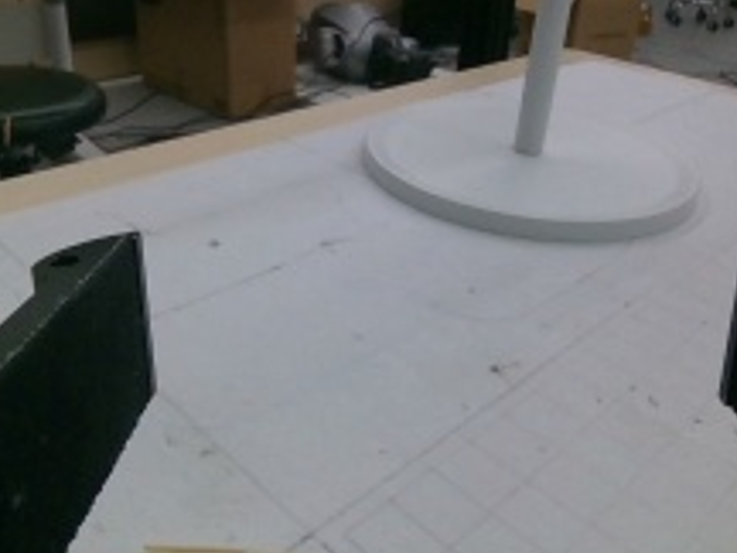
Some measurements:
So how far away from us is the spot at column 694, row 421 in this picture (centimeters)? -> Around 27.5 centimeters.
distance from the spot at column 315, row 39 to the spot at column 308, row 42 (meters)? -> Around 0.038 meters.
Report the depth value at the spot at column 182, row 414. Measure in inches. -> Around 10.3 inches.
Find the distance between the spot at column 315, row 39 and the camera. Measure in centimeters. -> Around 260.2 centimeters.
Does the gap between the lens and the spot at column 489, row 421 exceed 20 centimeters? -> Yes.
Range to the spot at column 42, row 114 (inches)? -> Around 43.7 inches.
